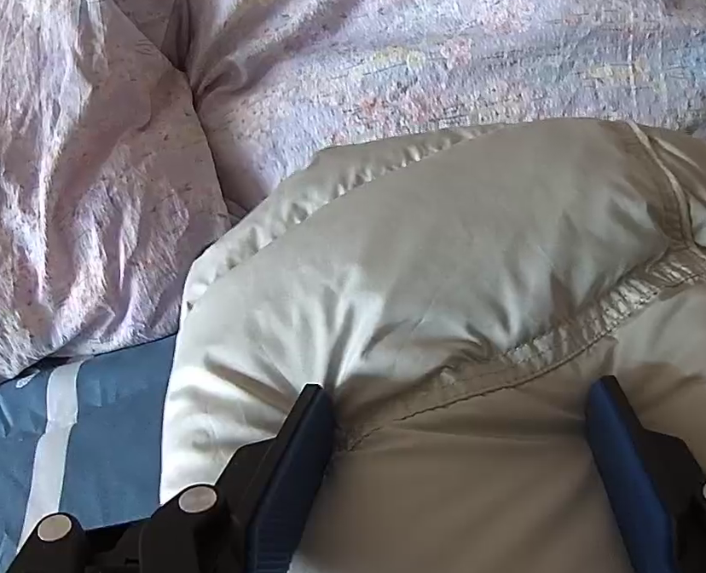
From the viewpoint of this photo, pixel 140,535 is 7.7 cm away.
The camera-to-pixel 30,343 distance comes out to 31.5 cm.
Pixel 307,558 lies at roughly 9.4 cm from the camera.
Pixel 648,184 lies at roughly 12.8 cm from the camera.
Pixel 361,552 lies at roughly 9.2 cm from the camera.
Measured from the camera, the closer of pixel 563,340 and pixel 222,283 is pixel 563,340.
